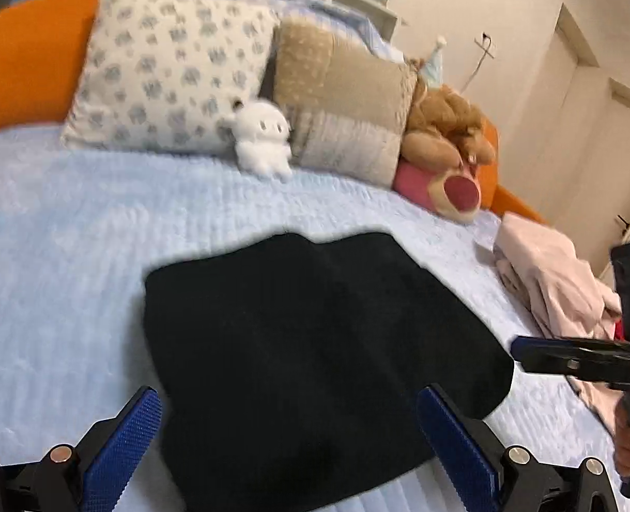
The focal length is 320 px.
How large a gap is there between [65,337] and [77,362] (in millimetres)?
29

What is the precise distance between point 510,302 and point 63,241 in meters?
0.756

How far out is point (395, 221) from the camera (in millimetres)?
679

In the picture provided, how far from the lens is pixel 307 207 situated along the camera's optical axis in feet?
1.821

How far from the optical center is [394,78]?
680mm

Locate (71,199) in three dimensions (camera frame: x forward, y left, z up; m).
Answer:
(0.341, 0.328, 0.091)

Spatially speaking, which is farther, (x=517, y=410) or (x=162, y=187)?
(x=162, y=187)

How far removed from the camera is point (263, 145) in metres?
0.585

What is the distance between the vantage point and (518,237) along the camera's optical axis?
1.955ft

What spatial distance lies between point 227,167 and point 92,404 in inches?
19.74

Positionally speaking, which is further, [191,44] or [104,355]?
[191,44]

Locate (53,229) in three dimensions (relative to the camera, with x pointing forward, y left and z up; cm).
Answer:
(28.4, 30.4, 4.4)

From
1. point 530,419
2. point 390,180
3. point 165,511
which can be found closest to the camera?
point 165,511

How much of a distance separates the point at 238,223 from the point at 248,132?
0.236 m

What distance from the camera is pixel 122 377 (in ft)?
0.645

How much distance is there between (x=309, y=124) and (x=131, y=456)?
2.215 feet

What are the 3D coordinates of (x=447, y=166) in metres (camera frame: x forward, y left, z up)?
(0.806, -0.365, 0.254)

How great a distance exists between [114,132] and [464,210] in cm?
92.0

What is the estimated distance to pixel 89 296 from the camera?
24.0cm

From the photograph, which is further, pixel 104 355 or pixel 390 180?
pixel 390 180

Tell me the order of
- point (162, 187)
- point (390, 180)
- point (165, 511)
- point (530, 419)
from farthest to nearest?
point (390, 180) > point (162, 187) > point (530, 419) > point (165, 511)

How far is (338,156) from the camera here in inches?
28.24

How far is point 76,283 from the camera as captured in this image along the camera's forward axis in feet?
0.804
